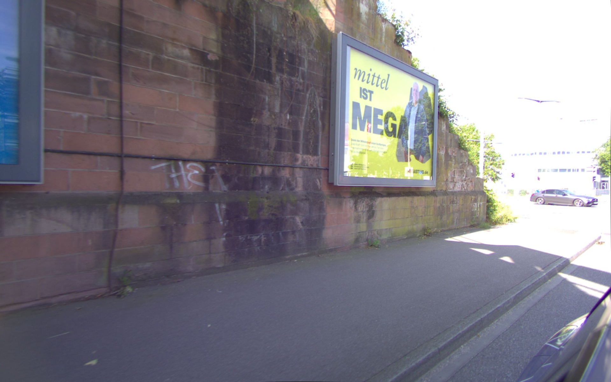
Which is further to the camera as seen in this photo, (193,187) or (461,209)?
(461,209)

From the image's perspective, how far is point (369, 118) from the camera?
6.64 m

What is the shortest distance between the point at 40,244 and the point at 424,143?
7.86 meters

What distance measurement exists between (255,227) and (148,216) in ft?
5.39

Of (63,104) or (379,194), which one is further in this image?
(379,194)

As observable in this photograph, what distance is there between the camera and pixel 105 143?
380 cm

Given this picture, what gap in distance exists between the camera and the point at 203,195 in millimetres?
4539

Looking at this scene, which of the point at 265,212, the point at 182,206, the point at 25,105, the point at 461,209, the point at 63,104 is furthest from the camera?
the point at 461,209

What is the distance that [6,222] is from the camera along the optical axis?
3.18 m

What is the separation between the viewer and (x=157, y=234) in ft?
13.5

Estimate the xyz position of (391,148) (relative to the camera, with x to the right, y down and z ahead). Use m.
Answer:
(2.06, -0.85, 7.22)

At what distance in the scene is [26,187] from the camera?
3.34m

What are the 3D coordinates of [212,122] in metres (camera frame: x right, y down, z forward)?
(-1.31, -0.92, 4.68)

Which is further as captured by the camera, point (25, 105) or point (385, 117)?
point (385, 117)

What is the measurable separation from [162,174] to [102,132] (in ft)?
2.71

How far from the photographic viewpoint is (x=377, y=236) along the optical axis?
7256 millimetres

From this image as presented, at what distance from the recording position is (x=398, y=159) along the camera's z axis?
7429 millimetres

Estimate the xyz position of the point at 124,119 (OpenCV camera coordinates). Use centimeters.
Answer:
(-218, -80, 389)

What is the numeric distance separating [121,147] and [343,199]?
4.07 metres

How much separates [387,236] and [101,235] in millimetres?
5835

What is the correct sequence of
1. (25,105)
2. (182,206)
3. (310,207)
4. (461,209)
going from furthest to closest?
(461,209) → (310,207) → (182,206) → (25,105)

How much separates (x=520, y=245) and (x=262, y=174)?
655cm

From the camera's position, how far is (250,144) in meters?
5.10
